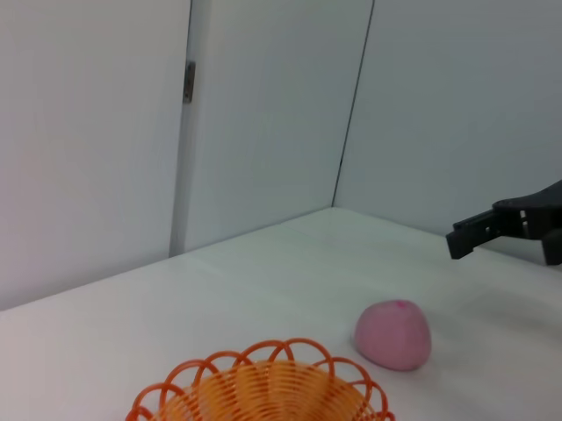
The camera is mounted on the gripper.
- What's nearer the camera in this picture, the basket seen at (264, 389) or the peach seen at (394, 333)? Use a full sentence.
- Depth-wise, of the basket seen at (264, 389) and the peach seen at (394, 333), the nearer is the basket.
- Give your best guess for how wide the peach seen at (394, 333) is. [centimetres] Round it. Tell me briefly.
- Width-wise, the peach seen at (394, 333) comes in at 7 cm.
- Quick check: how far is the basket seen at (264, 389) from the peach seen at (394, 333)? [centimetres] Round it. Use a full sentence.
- The 3D distance between the basket seen at (264, 389) and the peach seen at (394, 333) comes to 13 cm.
